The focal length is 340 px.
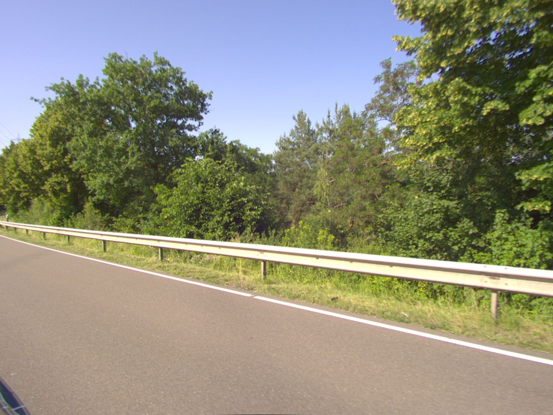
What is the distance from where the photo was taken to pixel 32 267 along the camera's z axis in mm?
9193

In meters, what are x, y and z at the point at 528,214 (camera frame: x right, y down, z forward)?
(5.28, 0.14, 7.45)

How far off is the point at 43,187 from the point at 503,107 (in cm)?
2581

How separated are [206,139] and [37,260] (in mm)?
9800

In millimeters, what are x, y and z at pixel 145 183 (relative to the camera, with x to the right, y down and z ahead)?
(-6318, -1125, 16374)

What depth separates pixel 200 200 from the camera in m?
13.2

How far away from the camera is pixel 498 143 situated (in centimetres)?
836

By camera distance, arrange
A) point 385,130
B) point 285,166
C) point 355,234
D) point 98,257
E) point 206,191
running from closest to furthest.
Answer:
point 98,257 < point 206,191 < point 385,130 < point 355,234 < point 285,166

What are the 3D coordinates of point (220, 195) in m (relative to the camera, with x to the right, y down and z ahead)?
(-2.06, -0.41, 12.57)

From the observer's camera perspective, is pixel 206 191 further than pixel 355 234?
No

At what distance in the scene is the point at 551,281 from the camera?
401 centimetres

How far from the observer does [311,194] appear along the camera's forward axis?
2797 cm

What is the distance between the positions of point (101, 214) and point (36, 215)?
38.6ft

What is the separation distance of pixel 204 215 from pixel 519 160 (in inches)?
400

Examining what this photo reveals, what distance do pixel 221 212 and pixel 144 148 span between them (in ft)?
19.4

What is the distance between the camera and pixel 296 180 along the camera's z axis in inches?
1199

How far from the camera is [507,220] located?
24.5 ft

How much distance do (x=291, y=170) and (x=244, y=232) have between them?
18.7 meters

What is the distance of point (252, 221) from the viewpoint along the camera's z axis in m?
13.4

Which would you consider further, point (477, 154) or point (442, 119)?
point (477, 154)

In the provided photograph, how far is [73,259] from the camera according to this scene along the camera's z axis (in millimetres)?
10866

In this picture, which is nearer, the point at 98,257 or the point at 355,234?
the point at 98,257

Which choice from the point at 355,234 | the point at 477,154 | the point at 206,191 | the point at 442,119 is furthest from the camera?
the point at 355,234
